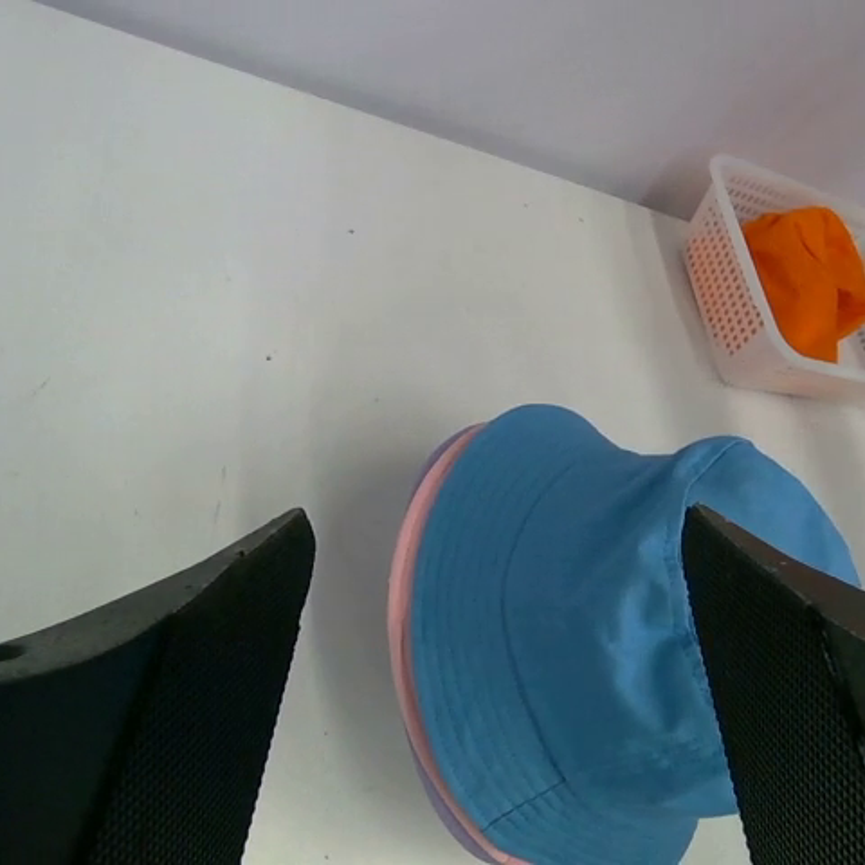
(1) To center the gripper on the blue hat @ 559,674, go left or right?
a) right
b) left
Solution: a) right
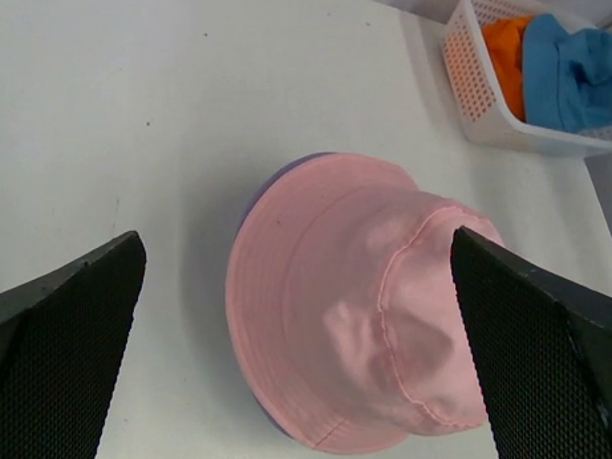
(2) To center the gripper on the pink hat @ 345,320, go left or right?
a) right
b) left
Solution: a) right
